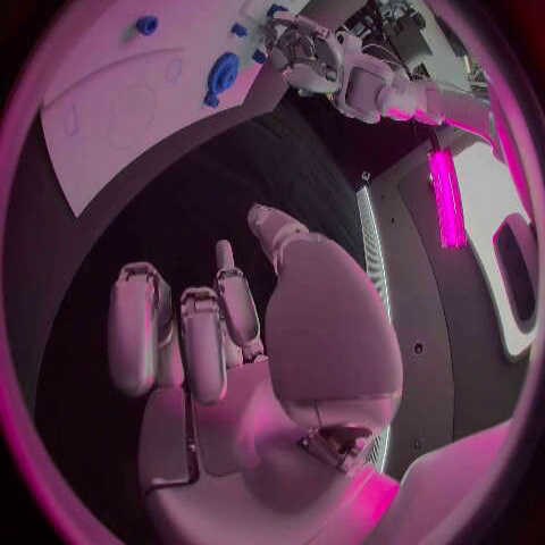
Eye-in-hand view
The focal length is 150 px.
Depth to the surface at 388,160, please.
approximately 80 in
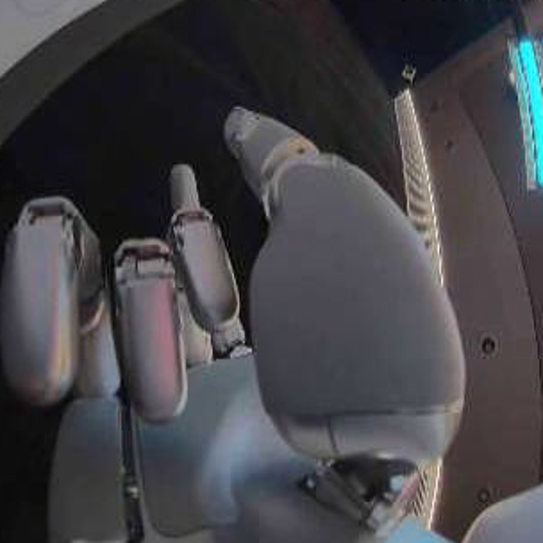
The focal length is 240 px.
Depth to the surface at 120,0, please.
approximately 6 in
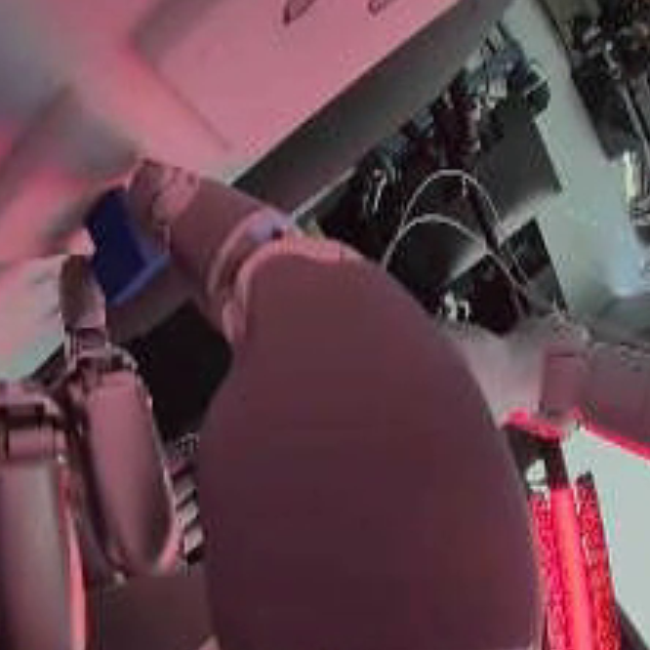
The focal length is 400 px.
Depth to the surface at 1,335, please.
approximately 6 in
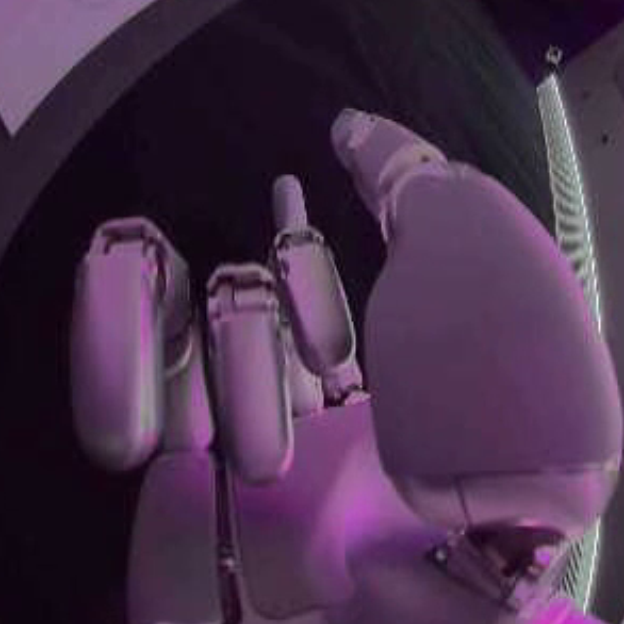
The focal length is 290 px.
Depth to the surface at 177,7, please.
approximately 7 in
